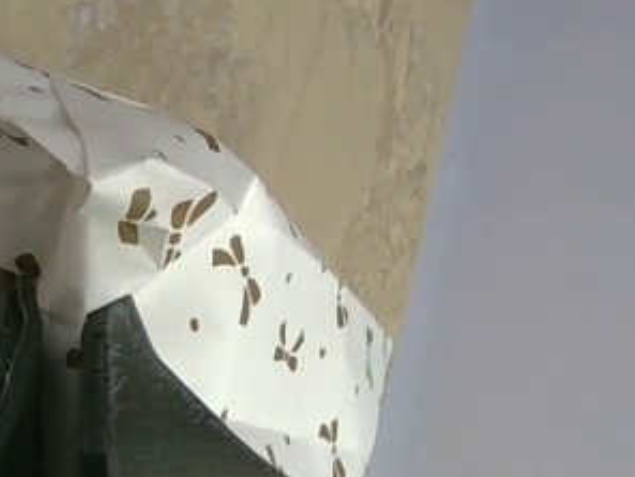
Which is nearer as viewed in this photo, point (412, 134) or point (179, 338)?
point (179, 338)

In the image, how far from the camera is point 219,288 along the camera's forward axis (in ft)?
0.573

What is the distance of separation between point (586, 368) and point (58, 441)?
50.3 cm

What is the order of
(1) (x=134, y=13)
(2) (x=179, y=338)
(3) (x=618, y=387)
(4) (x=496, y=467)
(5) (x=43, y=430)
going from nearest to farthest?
(5) (x=43, y=430) → (2) (x=179, y=338) → (1) (x=134, y=13) → (3) (x=618, y=387) → (4) (x=496, y=467)

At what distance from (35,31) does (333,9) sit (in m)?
0.182

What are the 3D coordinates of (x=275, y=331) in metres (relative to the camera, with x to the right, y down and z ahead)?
(-0.010, 0.019, 0.197)

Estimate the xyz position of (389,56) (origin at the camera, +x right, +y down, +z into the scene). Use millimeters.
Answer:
(34, -92, 480)

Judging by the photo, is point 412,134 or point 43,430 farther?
point 412,134

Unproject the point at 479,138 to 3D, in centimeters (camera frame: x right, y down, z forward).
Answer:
(9.5, -6.2, 59.2)

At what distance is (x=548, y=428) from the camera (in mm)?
605

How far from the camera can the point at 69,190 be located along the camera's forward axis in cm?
13.6

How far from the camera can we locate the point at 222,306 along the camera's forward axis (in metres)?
0.177

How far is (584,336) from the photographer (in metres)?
0.584

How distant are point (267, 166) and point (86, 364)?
0.308 m

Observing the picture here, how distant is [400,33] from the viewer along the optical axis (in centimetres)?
48.4

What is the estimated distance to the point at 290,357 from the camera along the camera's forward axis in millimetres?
205

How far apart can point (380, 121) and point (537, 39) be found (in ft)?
0.424

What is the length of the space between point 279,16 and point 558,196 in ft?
0.834

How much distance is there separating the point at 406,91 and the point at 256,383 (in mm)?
341

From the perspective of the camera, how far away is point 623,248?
1.851ft

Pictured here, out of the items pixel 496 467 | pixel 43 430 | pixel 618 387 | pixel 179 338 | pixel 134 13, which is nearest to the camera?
pixel 43 430

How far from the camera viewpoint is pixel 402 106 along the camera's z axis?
512mm
